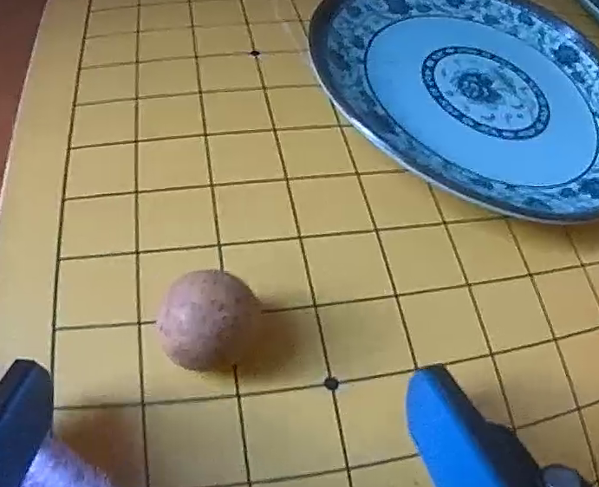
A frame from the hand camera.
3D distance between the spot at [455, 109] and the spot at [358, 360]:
106 millimeters
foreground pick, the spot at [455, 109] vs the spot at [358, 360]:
The spot at [358, 360]
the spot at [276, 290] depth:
145 millimeters
